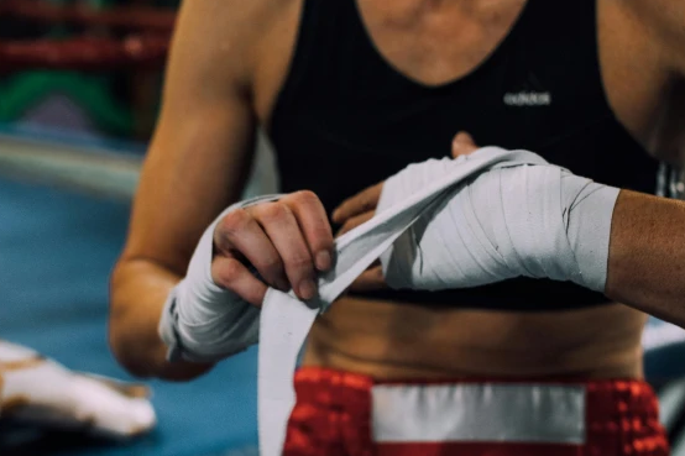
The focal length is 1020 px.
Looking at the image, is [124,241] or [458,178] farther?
[124,241]

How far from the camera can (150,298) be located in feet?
2.88

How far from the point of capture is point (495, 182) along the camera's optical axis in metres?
0.67

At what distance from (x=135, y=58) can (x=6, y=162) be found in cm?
116

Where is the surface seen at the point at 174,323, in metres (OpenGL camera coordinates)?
(-0.13, -0.07, -0.77)

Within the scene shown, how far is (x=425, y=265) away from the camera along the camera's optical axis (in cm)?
70

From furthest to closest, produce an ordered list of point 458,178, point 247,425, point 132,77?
point 132,77
point 247,425
point 458,178

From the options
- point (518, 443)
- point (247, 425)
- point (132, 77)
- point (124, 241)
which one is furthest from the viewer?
point (132, 77)

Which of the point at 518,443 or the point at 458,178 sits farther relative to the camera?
the point at 518,443

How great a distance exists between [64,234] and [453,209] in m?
1.77

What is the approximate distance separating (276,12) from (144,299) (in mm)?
289

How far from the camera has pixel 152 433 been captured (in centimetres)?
117

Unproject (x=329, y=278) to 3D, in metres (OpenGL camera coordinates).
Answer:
(-0.01, -0.03, -0.65)

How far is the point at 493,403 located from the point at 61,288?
1.19m

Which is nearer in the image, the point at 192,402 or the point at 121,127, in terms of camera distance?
the point at 192,402

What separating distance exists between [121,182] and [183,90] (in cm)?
177

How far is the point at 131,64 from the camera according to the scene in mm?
2238

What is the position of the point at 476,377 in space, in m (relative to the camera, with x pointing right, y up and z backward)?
(0.11, -0.12, -0.85)

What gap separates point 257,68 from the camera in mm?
948

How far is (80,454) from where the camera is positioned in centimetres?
111

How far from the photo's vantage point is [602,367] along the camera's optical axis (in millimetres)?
869

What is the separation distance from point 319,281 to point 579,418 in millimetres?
291

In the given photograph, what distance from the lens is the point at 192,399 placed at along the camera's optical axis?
128 centimetres
